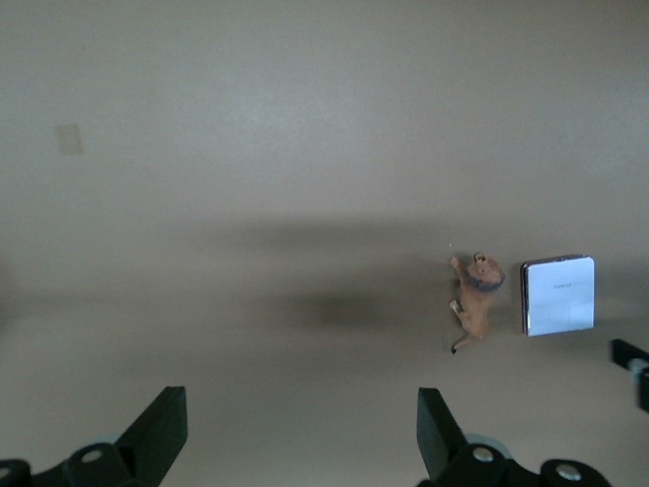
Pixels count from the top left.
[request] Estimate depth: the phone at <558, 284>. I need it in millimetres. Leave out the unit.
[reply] 433
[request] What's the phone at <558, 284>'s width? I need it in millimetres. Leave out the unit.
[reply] 81
